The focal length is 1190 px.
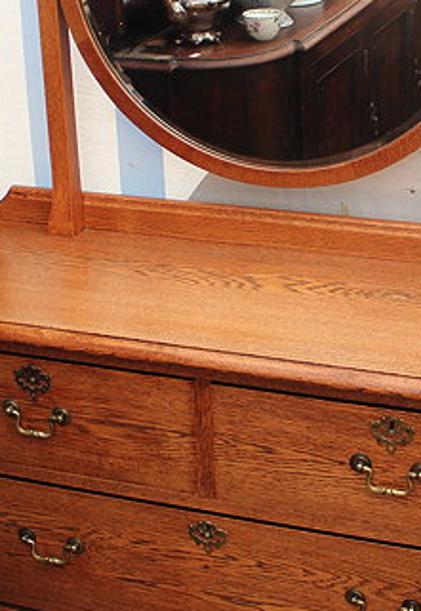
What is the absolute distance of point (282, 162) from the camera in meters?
1.87

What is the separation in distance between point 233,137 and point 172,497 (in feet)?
1.86

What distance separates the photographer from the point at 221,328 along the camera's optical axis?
169cm

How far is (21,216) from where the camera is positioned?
2069mm

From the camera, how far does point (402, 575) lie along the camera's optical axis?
170 centimetres

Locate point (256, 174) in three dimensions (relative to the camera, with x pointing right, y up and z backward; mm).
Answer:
(72, 207, -1878)

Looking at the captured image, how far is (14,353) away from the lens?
5.80 feet

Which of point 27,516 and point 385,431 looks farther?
point 27,516

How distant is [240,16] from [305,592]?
0.87 m

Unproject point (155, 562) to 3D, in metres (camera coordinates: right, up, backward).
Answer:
(-0.08, -0.40, -1.84)

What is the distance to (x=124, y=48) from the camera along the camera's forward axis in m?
1.88

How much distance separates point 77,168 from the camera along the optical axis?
1970 millimetres

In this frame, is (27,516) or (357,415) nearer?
(357,415)

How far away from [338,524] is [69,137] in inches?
29.6

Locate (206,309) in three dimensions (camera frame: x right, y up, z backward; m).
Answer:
(-0.01, -0.01, -1.74)

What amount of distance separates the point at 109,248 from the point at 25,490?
1.34 feet

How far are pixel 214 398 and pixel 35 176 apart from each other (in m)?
0.70

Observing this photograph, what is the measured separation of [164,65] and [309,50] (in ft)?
0.78

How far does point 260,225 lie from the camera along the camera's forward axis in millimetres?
1934

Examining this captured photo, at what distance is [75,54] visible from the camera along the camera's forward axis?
2.02 metres
